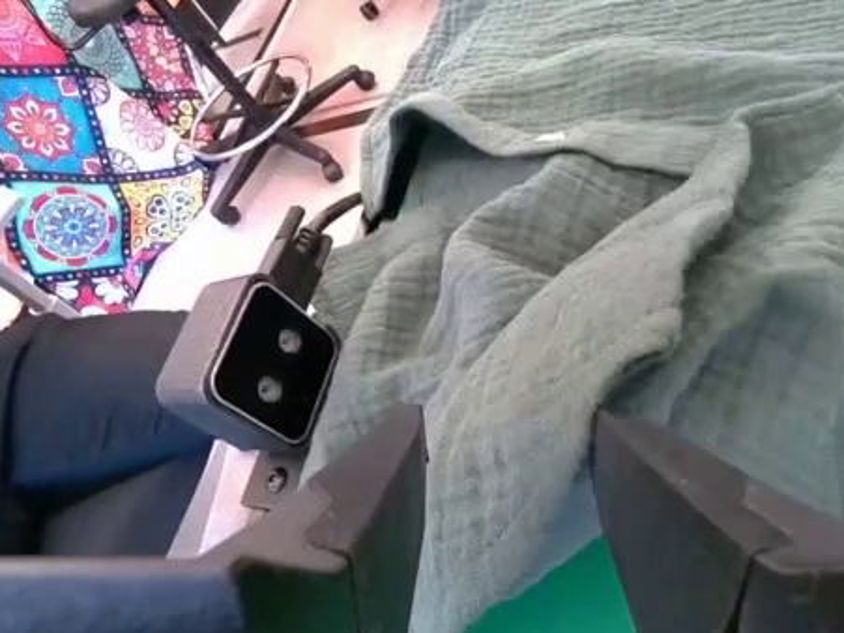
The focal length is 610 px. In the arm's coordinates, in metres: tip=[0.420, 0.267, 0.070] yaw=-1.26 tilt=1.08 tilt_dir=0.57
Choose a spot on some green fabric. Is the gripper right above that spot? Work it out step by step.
Green fabric: at (558, 630)
Spot straight below the gripper: (527, 467)
Offset right in the picture ~ -0.013 m (measured in the arm's xy plane; from this camera angle, the point appears right of the landing spot)
Offset up in the picture ~ -0.018 m
Picture right, in the arm's axes = (cos(yaw), sin(yaw)) = (cos(-1.26), sin(-1.26)) = (0.306, -0.952)
Picture up, in the arm's axes = (-sin(yaw), cos(yaw)) = (0.952, 0.306)
Move = offset right * picture right + offset up * picture up = -0.013 * (0.306, -0.952) + (-0.018) * (0.952, 0.306) = (-0.021, 0.007) m
New position = tip + move = (0.420, 0.267) + (-0.021, 0.007) = (0.399, 0.274) m
Distance to move = sqrt((-0.021)**2 + 0.007**2) = 0.022 m
Lined up (within 0.02 m)? 0.022 >= 0.02, so no
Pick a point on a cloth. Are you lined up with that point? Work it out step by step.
Cloth: at (829, 130)
Spot straight below the gripper: (527, 467)
Offset right in the picture ~ 0.087 m
Offset up in the picture ~ 0.095 m
Picture right, in the arm's axes = (cos(yaw), sin(yaw)) = (cos(-1.26), sin(-1.26)) = (0.306, -0.952)
Picture up, in the arm's axes = (-sin(yaw), cos(yaw)) = (0.952, 0.306)
Move = offset right * picture right + offset up * picture up = 0.087 * (0.306, -0.952) + 0.095 * (0.952, 0.306) = (0.117, -0.054) m
New position = tip + move = (0.420, 0.267) + (0.117, -0.054) = (0.537, 0.213) m
Distance to move = sqrt(0.117**2 + (-0.054)**2) = 0.129 m
Lined up (within 0.02 m)? 0.129 >= 0.02, so no
